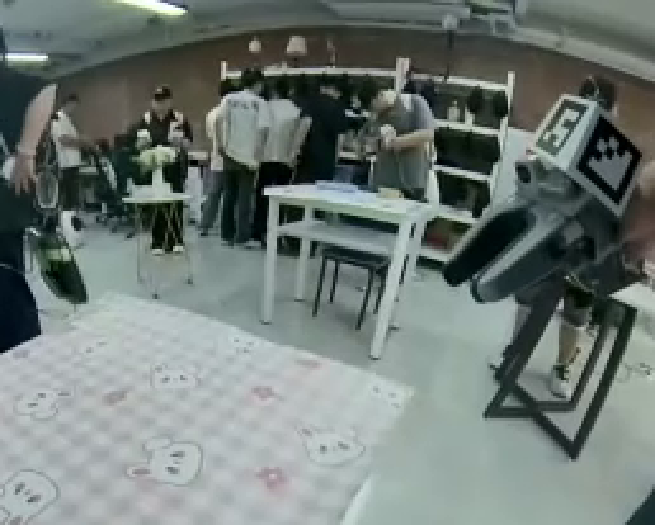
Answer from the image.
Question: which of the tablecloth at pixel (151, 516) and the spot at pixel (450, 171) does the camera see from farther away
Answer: The spot at pixel (450, 171).

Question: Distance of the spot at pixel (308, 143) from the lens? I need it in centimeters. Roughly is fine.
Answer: 382 cm.

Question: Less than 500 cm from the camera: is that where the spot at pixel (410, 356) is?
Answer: Yes.

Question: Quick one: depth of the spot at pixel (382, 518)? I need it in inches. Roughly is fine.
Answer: 43 in.

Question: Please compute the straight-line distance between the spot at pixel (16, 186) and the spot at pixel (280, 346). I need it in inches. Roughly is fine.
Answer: 44 in.

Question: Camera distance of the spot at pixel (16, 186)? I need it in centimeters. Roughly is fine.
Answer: 108 cm.

